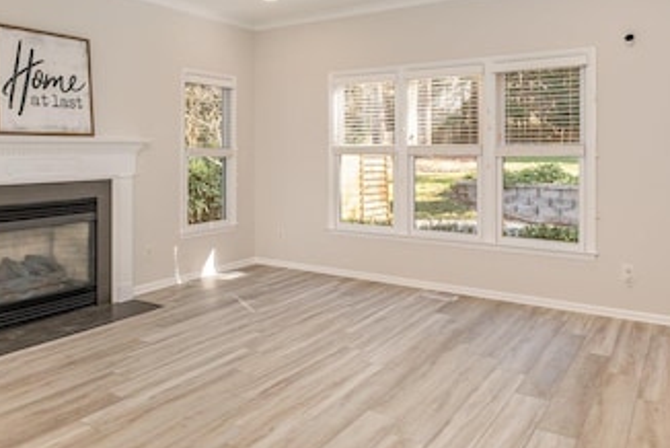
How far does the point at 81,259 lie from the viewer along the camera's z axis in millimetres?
4739

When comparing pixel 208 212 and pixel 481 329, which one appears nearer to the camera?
pixel 481 329

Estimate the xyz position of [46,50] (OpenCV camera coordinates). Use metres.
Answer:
(-2.29, -1.37, 4.17)

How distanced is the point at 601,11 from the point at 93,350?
469 cm

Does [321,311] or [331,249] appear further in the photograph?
[331,249]

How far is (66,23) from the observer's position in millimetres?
4335

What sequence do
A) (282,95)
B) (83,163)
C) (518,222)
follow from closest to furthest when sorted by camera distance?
(83,163) < (518,222) < (282,95)

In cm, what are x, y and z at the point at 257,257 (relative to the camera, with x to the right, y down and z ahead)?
(-94, 38, 679)

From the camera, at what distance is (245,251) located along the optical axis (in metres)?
6.65

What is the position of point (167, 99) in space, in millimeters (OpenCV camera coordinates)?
(-1658, -1225, 5365)

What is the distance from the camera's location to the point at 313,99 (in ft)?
20.3

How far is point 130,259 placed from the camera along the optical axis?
16.5 feet

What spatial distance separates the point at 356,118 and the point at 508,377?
10.6ft

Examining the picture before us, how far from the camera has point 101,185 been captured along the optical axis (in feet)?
15.6

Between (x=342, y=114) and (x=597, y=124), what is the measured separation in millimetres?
2439

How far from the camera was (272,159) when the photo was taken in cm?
655

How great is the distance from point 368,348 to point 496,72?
2.77m

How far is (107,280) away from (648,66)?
15.6 feet

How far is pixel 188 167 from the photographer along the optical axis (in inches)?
227

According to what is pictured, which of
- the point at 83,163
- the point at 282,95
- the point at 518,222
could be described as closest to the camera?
the point at 83,163

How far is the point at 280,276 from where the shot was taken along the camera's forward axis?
614 cm

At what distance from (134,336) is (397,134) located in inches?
125

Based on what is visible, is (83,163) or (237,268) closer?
(83,163)
